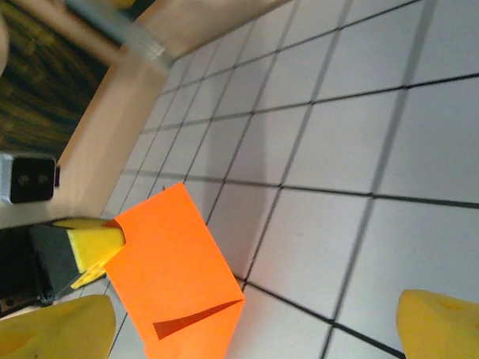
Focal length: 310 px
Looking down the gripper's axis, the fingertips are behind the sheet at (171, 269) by 124 millimetres.
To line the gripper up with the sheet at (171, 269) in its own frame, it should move 61 millimetres to the left and 90 millimetres down.
